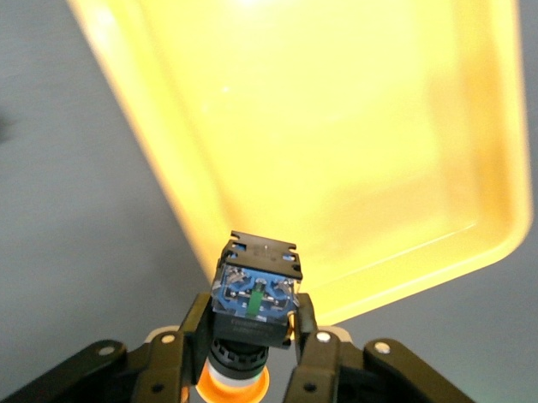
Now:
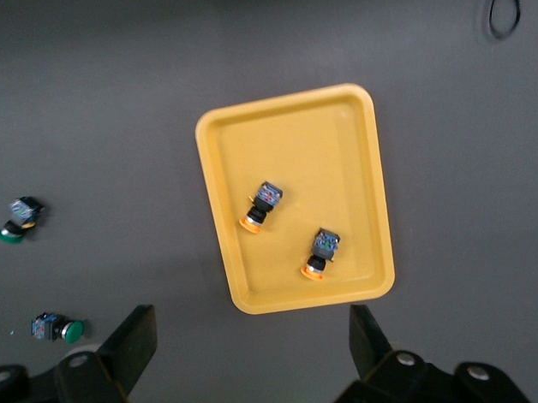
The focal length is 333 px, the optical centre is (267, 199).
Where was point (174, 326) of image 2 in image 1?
hidden
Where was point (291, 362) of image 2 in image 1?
hidden
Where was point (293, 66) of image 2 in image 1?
out of view
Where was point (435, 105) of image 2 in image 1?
out of view
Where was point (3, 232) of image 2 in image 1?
out of view
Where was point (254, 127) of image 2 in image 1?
out of view
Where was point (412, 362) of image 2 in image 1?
on the gripper
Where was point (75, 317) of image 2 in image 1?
out of view
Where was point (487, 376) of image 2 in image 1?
on the gripper
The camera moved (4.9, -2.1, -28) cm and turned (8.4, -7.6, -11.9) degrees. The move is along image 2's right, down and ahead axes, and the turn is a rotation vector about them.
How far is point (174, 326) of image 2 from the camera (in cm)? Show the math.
Match in image 1: hidden, so can't triangulate
Depth ≈ 59.8 cm
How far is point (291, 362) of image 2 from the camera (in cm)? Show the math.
Match in image 1: hidden, so can't triangulate
Depth ≈ 59.3 cm
